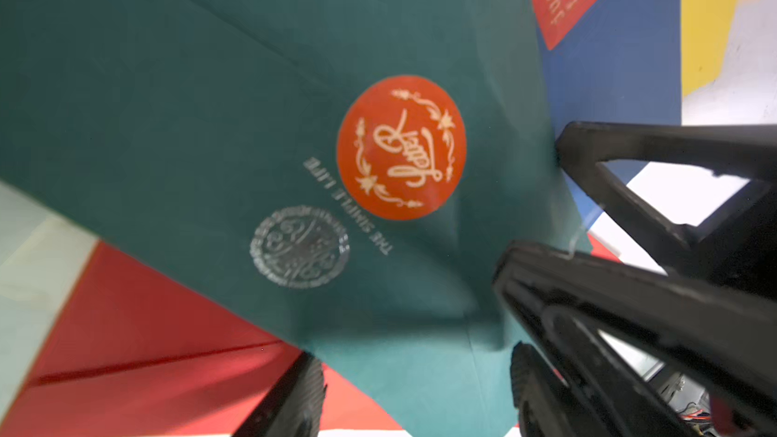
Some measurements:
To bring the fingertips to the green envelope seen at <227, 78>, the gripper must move 4.0 cm to the left, 7.8 cm up and 0.2 cm forward.
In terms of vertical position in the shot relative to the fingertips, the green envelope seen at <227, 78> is further up.
